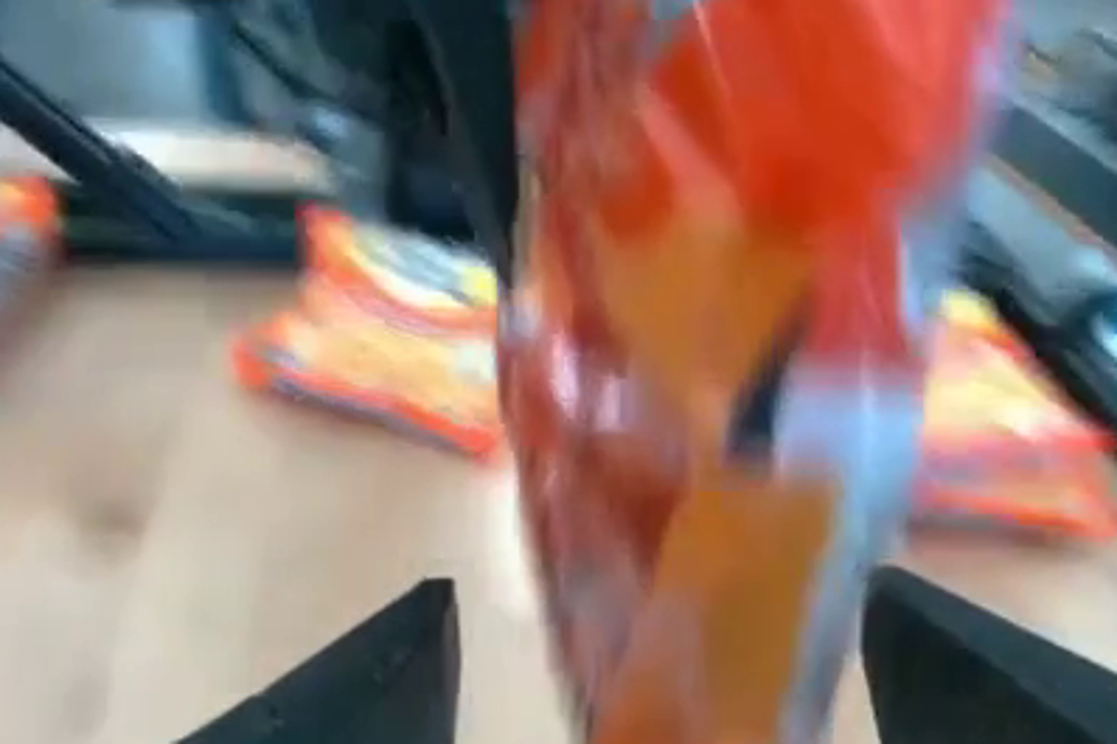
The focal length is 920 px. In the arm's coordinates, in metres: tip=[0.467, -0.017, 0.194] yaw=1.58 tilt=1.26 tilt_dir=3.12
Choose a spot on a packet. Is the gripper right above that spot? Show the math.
Packet: at (747, 341)
Going straight down, the gripper lands at: (654, 634)
Offset right in the image ≈ 0.002 m
Offset up in the image ≈ 0.002 m
Image right, in the arm's axes = (cos(yaw), sin(yaw)) = (cos(1.58), sin(1.58)) = (-0.009, 1.000)
Image up, in the arm's axes = (-sin(yaw), cos(yaw)) = (-1.000, -0.009)
Move = offset right × image right + offset up × image up = 0.002 × (-0.009, 1.000) + 0.002 × (-1.000, -0.009) = (-0.002, 0.002) m
Target = tip + move = (0.467, -0.017) + (-0.002, 0.002) = (0.465, -0.015) m
Distance to move = √((-0.002)² + 0.002²) = 0.003 m
Lined up (within 0.02 m)? 0.003 < 0.02, so yes
